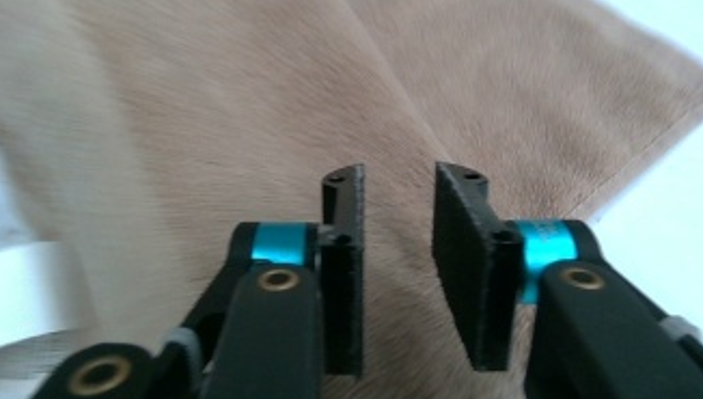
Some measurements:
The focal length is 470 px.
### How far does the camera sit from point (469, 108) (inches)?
7.4in

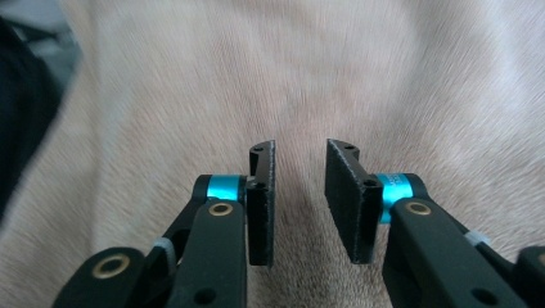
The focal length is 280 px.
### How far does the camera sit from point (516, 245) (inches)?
5.1in

